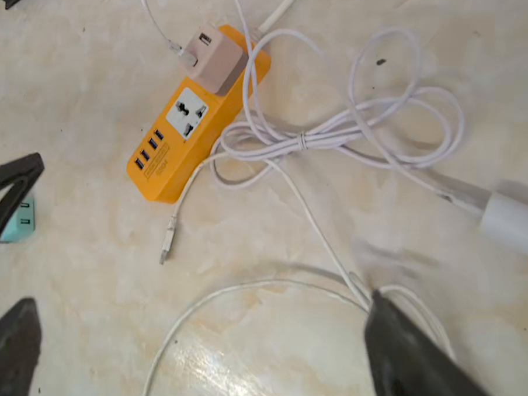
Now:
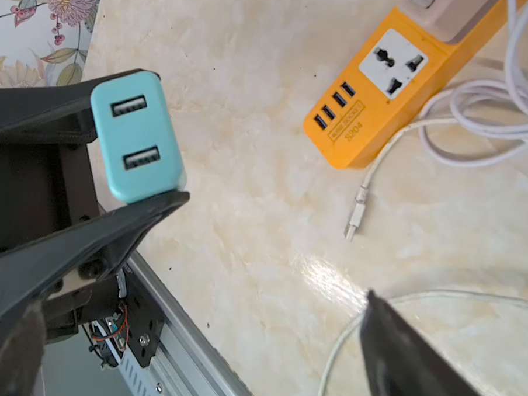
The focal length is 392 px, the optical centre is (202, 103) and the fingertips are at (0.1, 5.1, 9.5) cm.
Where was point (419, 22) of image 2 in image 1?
[192, 78]
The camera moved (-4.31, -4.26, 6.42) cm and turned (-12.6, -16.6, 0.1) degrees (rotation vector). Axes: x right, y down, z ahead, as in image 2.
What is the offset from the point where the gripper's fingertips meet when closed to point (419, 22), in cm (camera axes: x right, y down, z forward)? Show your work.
Same point in image 1: (192, 78)
Lens distortion: small
Without the rotation = (192, 78) rotated by (12.6, 16.6, -0.1) degrees = (310, -15)
Disparity in x = 310 − 419 = -109 px
Pixels from centre = 310 − 202 = 108 px
Depth = (focal length × move right − pixels from centre × move ahead) / disparity = (392 × (-4.31) − 108 × 6.42) / (-109) = (-1689.52 − 693.36) / (-109) = -2382.88 / (-109) = 21.9 cm
Right of the camera ≈ 12.2 cm
Down from the camera ≈ -4.2 cm
Offset = (right, down, depth) − fingertips = (12.2, -4.2, 21.9) − (0.1, 5.1, 9.5) = (12.1, -9.3, 12.4) cm
Would closing now pinch that exact spot? no
